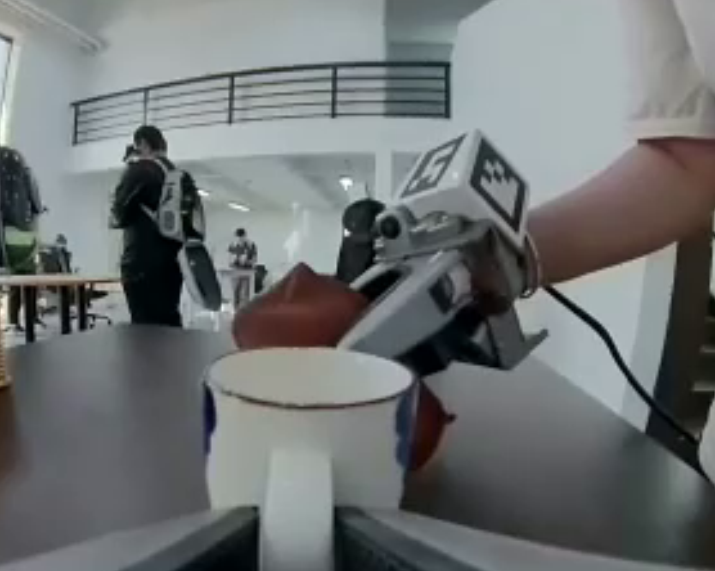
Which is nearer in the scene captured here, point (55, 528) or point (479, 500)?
point (55, 528)

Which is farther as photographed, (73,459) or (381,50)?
(381,50)

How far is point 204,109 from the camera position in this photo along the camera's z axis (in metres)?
5.275

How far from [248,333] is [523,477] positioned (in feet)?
0.670

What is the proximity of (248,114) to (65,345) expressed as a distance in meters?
5.499

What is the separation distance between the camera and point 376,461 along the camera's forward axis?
113mm

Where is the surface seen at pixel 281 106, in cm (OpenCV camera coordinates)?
(-100.8, -254.2, 515.0)

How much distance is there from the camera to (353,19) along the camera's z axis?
15.947 feet

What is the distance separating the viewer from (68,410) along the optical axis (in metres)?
0.275

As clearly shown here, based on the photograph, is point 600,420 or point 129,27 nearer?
point 600,420

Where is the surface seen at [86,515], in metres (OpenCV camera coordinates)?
(-0.140, 0.123, 0.153)

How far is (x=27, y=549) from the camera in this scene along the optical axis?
4.59 inches

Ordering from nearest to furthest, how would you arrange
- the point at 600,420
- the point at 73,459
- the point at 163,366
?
the point at 73,459 → the point at 600,420 → the point at 163,366

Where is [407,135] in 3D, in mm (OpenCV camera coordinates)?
(688, -1977, 4999)

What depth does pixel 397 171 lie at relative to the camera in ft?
16.689

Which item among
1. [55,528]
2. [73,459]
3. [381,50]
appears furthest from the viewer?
[381,50]

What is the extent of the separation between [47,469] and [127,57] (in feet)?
23.818

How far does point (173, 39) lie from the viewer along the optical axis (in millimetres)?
5088

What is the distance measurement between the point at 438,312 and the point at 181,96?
6440mm

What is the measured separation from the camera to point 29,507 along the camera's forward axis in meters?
0.145

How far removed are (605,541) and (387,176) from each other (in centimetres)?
518.4

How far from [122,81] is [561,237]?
23.494 ft

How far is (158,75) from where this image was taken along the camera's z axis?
5199 mm
